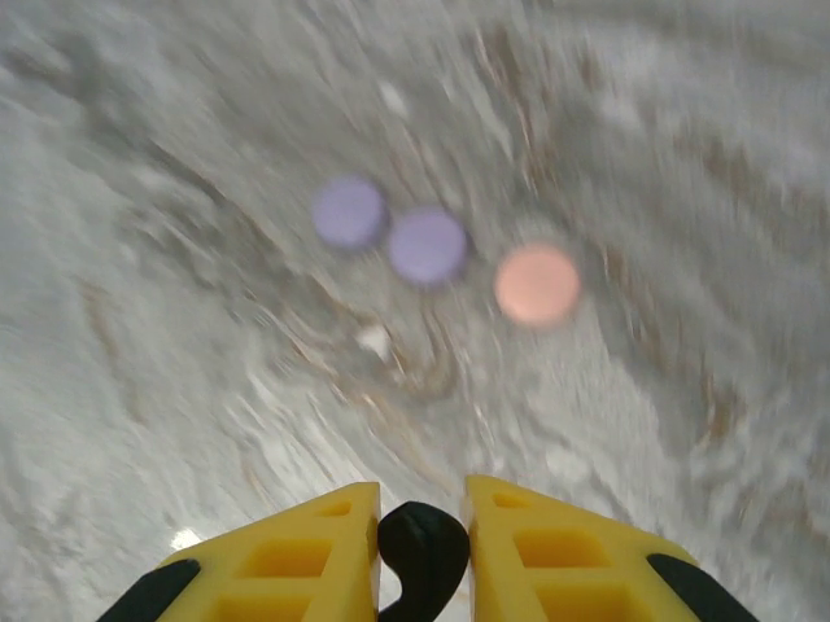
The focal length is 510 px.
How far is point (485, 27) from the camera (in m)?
0.370
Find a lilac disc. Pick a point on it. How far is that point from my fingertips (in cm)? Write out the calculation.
Where the fingertips would meet: pixel (422, 503), depth ≈ 9.3 cm
Lilac disc: pixel (428, 240), depth ≈ 31.0 cm
Forward = object depth - fingertip depth = 31.0 - 9.3 = 21.7 cm
Right of the fingertips ≈ 0.6 cm
Down from the fingertips ≈ -7.9 cm
Distance = √(forward² + right² + down²) = √(21.7² + 0.6² + (-7.9)²) = 23.1 cm
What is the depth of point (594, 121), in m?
0.334
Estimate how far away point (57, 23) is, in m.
0.455
